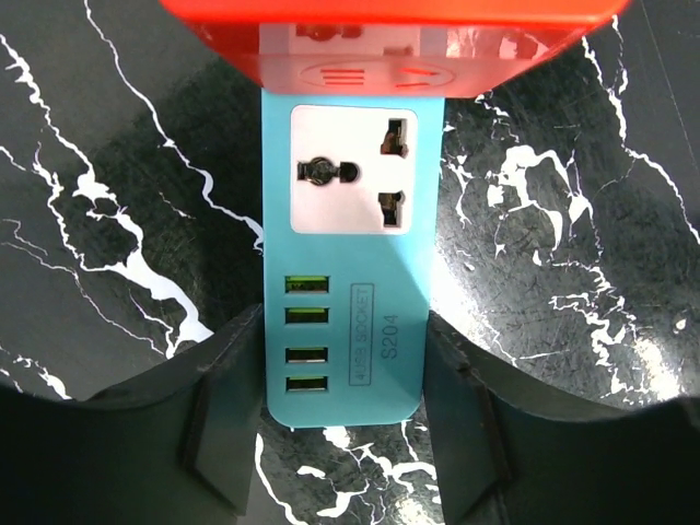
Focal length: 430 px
depth check: moving the teal-blue socket seen at (350,273) to the orange cube plug seen at (383,44), does it go closer to the camera or farther from it? -> closer
For moving the orange cube plug seen at (383,44) to the teal-blue socket seen at (350,273), state the direction in the image: up or down. -> down
